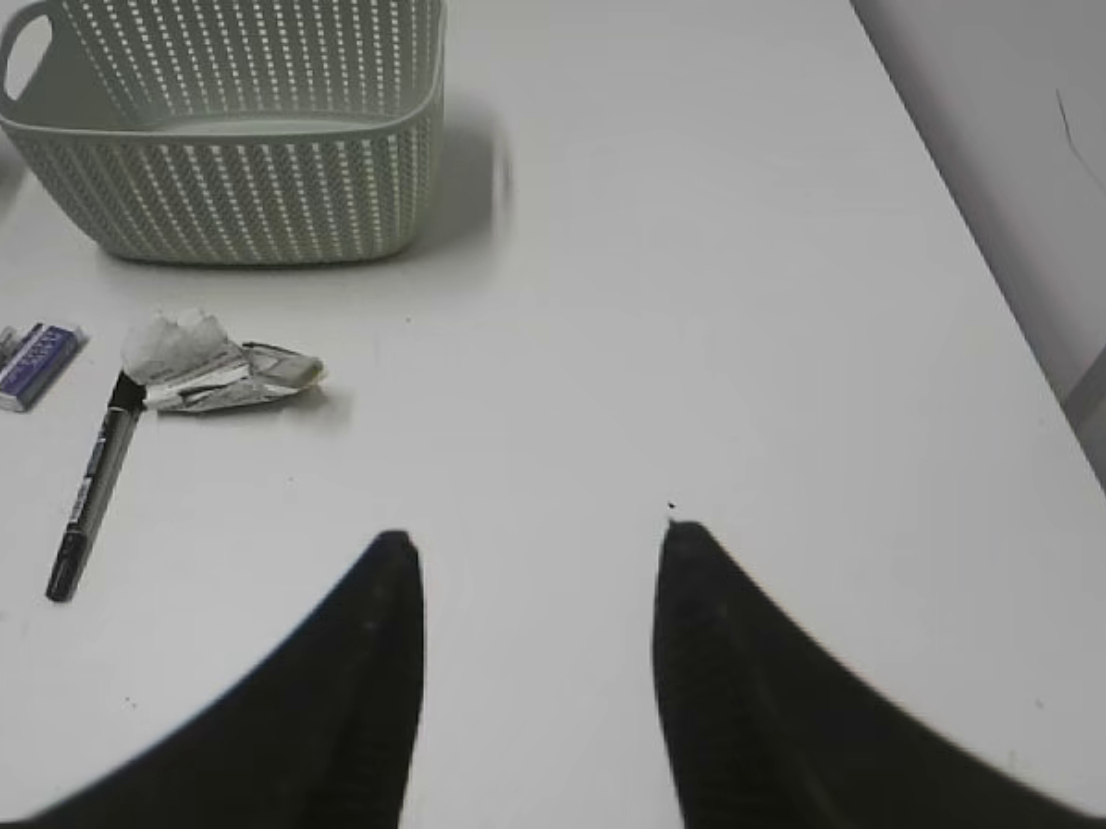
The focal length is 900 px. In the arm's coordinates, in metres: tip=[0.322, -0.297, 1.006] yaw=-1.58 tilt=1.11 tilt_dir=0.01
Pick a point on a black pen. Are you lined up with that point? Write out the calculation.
Black pen: at (128, 396)
Spot straight below the gripper: below the picture
Gap right in the picture ≈ -0.187 m
Gap up in the picture ≈ 0.208 m
Picture right, in the arm's axes = (cos(yaw), sin(yaw)) = (cos(-1.58), sin(-1.58)) = (-0.009, -1.000)
Picture up, in the arm's axes = (-sin(yaw), cos(yaw)) = (1.000, -0.009)
Move = gap right × picture right + gap up × picture up = -0.187 × (-0.009, -1.000) + 0.208 × (1.000, -0.009) = (0.210, 0.185) m
Goal = tip + move = (0.322, -0.297) + (0.210, 0.185) = (0.532, -0.112) m
Length of the move = √(0.210² + 0.185²) = 0.280 m
Lined up (within 0.02 m)? 0.280 ≥ 0.02, so no
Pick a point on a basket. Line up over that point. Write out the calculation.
Basket: at (330, 165)
Spot straight below the gripper: below the picture
Gap right in the picture ≈ -0.095 m
Gap up in the picture ≈ 0.286 m
Picture right, in the arm's axes = (cos(yaw), sin(yaw)) = (cos(-1.58), sin(-1.58)) = (-0.009, -1.000)
Picture up, in the arm's axes = (-sin(yaw), cos(yaw)) = (1.000, -0.009)
Move = gap right × picture right + gap up × picture up = -0.095 × (-0.009, -1.000) + 0.286 × (1.000, -0.009) = (0.287, 0.092) m
Goal = tip + move = (0.322, -0.297) + (0.287, 0.092) = (0.609, -0.205) m
Length of the move = √(0.287² + 0.092²) = 0.301 m
Already lined up (within 0.02 m)? 0.301 ≥ 0.02, so no
